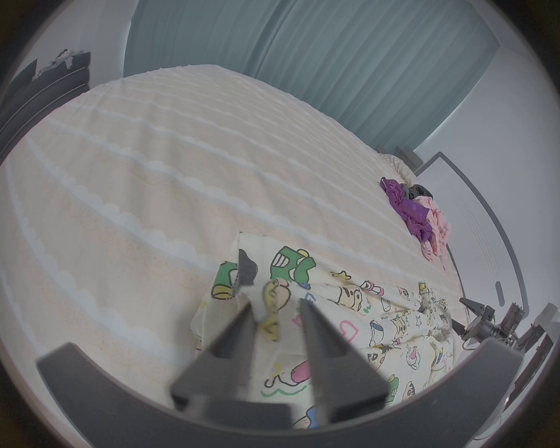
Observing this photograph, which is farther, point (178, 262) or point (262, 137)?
point (262, 137)

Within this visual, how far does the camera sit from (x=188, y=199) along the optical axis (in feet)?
0.473

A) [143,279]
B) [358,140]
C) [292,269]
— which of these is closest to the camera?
[143,279]

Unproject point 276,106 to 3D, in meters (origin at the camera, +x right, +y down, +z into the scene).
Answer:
(-0.014, -0.430, 0.473)

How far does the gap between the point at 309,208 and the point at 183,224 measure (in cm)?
16.6

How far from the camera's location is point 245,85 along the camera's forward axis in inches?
21.00

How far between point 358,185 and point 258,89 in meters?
0.637

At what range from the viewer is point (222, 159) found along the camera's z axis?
199mm

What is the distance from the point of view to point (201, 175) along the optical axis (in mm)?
169

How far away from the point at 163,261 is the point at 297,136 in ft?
1.328

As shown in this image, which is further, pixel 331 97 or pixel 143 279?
pixel 331 97

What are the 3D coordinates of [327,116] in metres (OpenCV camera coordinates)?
(0.325, -0.733, 0.879)

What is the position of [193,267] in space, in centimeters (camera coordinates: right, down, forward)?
(-7.2, 3.6, 11.4)

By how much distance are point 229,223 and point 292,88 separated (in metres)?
1.409

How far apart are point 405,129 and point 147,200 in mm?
1981

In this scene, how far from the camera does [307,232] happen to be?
0.191 metres

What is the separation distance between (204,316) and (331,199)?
0.256 meters

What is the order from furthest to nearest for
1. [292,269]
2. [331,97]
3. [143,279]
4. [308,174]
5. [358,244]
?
[331,97]
[308,174]
[358,244]
[292,269]
[143,279]

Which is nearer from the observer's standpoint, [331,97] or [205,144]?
[205,144]

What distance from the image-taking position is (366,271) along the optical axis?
204 millimetres

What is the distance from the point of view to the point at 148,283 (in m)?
0.090

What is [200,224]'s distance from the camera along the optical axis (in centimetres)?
13.7

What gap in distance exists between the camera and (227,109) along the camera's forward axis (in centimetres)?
30.3
